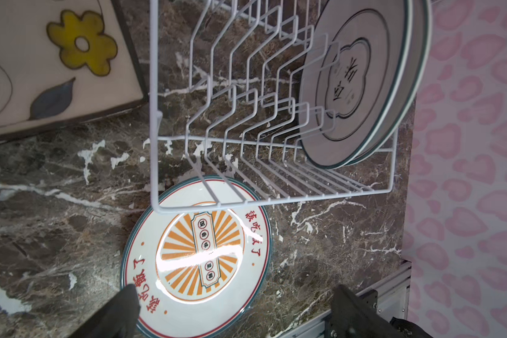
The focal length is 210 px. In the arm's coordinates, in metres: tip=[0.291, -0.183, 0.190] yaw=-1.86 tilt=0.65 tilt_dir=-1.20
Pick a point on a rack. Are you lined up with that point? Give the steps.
Rack: at (252, 137)
Where the gripper would land if lowered straight down: (161, 215)
Error right in the image ≈ 0.136 m
Error up in the image ≈ 0.090 m
Image right, in the arm's axes = (cos(yaw), sin(yaw)) = (cos(-1.86), sin(-1.86)) = (-0.285, -0.958)
Image up, in the arm's axes = (-sin(yaw), cos(yaw)) = (0.958, -0.285)
Move = error right · image right + error up · image up = 0.136 · (-0.285, -0.958) + 0.090 · (0.958, -0.285) = (0.047, -0.156) m
Goal = tip + move = (0.291, -0.183) + (0.047, -0.156) = (0.338, -0.339) m
Distance to move = √(0.047² + (-0.156)²) = 0.163 m
Lined up (within 0.02 m)? 0.163 ≥ 0.02, so no
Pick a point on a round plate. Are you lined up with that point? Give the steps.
Round plate: at (195, 263)
Where the gripper would land if lowered straight down: (161, 215)
Error right in the image ≈ 0.042 m
Error up in the image ≈ -0.069 m
Image right, in the arm's axes = (cos(yaw), sin(yaw)) = (cos(-1.86), sin(-1.86)) = (-0.285, -0.958)
Image up, in the arm's axes = (-sin(yaw), cos(yaw)) = (0.958, -0.285)
Move = error right · image right + error up · image up = 0.042 · (-0.285, -0.958) + (-0.069) · (0.958, -0.285) = (-0.078, -0.021) m
Goal = tip + move = (0.291, -0.183) + (-0.078, -0.021) = (0.213, -0.204) m
Distance to move = √((-0.078)² + (-0.021)²) = 0.081 m
Lined up (within 0.02 m)? 0.081 ≥ 0.02, so no
